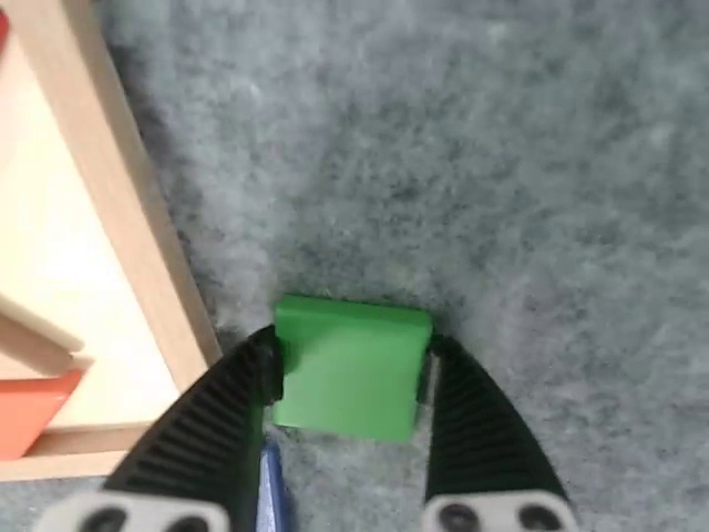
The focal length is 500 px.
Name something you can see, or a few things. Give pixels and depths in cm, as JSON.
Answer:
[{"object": "green square", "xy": [350, 382], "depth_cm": 12.2}]

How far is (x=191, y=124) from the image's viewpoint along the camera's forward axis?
0.097 metres

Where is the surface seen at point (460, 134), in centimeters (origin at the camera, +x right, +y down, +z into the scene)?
(2.1, -2.4, 9.5)

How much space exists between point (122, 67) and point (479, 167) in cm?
6.9

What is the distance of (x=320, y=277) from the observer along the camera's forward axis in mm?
115

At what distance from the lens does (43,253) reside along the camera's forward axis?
0.112m

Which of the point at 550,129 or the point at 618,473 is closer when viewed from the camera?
the point at 550,129

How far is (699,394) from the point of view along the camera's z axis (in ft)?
0.418

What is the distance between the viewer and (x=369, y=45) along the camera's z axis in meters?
0.087

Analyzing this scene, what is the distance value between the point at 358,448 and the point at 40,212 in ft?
0.333

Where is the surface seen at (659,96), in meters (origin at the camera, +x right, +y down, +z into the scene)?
(0.055, -0.029, 0.089)

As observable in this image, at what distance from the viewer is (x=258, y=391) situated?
105 millimetres

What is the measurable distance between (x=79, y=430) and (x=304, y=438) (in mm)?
65

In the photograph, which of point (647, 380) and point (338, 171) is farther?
point (647, 380)

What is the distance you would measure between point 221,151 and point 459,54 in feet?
0.158

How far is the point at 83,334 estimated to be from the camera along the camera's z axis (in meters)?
0.125

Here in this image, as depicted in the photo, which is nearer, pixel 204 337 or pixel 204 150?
pixel 204 150

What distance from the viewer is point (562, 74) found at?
0.088 metres
